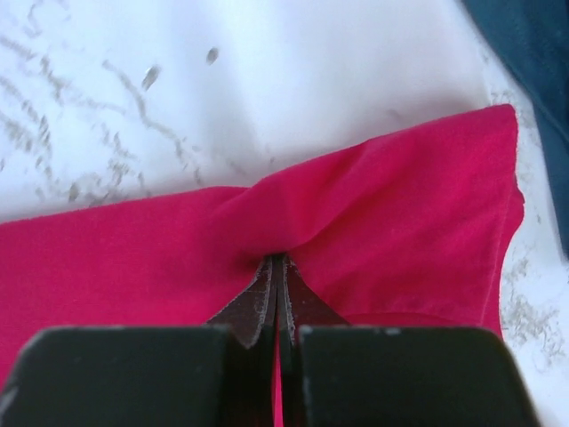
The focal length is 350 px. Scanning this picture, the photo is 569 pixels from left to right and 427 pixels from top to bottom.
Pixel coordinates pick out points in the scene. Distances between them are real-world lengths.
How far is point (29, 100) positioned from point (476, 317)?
21.2cm

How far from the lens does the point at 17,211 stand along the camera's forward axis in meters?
0.139

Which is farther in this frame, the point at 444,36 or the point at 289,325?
the point at 444,36

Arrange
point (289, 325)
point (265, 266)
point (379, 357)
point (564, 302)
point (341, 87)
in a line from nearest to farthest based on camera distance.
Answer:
1. point (379, 357)
2. point (289, 325)
3. point (265, 266)
4. point (341, 87)
5. point (564, 302)

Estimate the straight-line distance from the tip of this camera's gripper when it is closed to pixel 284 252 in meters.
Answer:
0.007

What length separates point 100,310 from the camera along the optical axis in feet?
0.472

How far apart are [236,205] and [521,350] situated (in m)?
0.162

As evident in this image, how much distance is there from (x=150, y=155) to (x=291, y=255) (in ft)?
0.235

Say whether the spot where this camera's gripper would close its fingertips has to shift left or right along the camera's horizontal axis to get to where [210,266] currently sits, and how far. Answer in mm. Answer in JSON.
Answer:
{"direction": "left", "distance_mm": 29}

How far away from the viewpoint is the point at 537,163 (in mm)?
165

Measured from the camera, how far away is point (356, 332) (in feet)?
0.110

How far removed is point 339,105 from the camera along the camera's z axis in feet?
0.493

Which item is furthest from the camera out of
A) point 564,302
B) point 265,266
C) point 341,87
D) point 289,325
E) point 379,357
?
point 564,302

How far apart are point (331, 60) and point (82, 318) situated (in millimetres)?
151

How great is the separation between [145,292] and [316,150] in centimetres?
9.4

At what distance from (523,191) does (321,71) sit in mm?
112

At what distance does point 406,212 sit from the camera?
147 millimetres

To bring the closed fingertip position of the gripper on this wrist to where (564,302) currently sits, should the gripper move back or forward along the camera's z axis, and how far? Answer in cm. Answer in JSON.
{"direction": "forward", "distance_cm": 2.6}

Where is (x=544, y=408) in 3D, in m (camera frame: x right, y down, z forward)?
(0.137, 0.102, 0.180)

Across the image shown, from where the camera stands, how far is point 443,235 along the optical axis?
15.3 centimetres

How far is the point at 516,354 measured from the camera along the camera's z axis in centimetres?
17.5

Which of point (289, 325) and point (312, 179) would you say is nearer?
point (289, 325)

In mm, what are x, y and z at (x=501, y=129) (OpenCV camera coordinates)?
(93, -36, 146)

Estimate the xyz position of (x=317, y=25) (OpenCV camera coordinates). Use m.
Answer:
(0.015, -0.080, 0.146)

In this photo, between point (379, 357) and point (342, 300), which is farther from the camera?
point (342, 300)

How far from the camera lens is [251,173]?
0.149 m

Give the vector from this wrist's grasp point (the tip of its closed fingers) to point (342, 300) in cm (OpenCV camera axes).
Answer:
(2.8, 1.7, 0.5)
